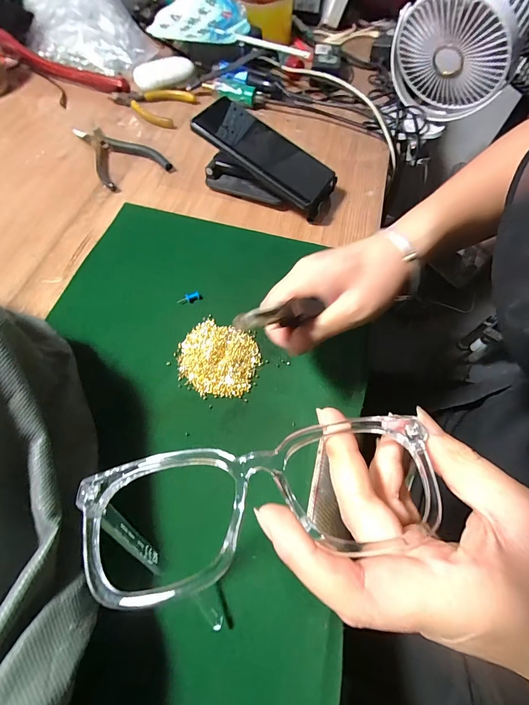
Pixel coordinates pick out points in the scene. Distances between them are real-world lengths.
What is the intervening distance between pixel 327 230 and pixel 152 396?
0.273 m

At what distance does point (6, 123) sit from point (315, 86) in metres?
0.504

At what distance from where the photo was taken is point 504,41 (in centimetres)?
37.5

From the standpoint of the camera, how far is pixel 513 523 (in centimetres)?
11.9

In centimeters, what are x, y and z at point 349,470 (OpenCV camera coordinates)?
(3.6, 5.0, 13.8)

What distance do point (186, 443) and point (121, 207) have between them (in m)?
0.301

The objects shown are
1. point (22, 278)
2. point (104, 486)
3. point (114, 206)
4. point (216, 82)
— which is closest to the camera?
point (104, 486)

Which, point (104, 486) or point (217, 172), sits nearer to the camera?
point (104, 486)

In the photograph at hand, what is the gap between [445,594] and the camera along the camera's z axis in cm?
10.1

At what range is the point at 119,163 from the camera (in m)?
0.435

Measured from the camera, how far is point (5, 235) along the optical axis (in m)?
0.376

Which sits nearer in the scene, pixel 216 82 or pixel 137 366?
pixel 137 366

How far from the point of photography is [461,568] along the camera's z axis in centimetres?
10.4

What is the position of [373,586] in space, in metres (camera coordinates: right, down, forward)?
(0.034, 0.074, 0.103)

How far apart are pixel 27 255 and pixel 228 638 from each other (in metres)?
0.407

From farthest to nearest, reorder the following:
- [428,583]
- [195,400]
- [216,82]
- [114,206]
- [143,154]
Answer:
[216,82], [143,154], [114,206], [195,400], [428,583]

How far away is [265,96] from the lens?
19.42 inches

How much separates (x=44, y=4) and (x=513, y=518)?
2.869ft

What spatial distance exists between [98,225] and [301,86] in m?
0.413

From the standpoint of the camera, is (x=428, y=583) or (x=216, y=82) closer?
(x=428, y=583)

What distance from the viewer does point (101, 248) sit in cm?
36.9

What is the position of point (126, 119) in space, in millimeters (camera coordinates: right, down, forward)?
(-199, -336, 475)

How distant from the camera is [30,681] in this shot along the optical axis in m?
0.155
